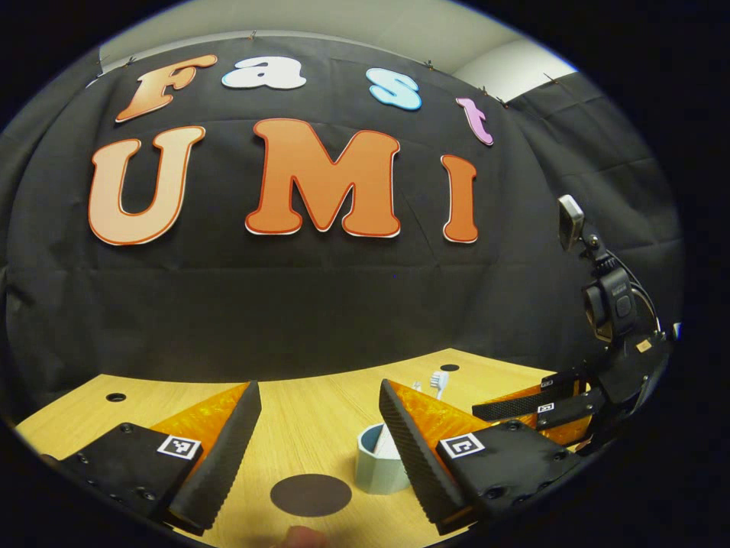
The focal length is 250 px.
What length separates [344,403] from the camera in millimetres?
447

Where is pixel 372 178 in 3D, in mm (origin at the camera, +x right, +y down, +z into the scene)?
(27, -270, 571)

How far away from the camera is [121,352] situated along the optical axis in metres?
0.343

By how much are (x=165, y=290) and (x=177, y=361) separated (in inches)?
7.96

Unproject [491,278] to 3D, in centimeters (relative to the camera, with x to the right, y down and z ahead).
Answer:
(45.1, 1.5, 78.5)

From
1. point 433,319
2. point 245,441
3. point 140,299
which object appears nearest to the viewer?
point 245,441

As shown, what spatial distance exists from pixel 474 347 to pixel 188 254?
92.7cm

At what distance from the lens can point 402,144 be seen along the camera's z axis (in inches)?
23.91

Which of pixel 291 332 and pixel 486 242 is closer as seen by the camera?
pixel 291 332

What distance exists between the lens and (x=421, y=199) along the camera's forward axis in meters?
0.646

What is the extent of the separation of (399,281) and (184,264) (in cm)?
52.1

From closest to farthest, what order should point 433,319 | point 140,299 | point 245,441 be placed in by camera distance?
point 245,441 < point 140,299 < point 433,319

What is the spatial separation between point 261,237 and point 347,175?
0.862 ft

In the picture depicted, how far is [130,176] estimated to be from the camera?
12.23 inches

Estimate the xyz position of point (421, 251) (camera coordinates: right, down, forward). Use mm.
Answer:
(155, -68, 657)

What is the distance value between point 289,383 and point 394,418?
52.5cm

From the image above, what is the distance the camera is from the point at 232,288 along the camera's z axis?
0.466m

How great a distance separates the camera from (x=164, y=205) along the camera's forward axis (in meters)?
0.363

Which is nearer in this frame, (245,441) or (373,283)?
(245,441)

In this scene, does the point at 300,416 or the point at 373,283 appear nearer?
the point at 300,416

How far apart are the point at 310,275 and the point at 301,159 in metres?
0.306

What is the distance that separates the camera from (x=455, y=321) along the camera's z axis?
74.1 centimetres

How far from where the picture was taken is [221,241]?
440mm
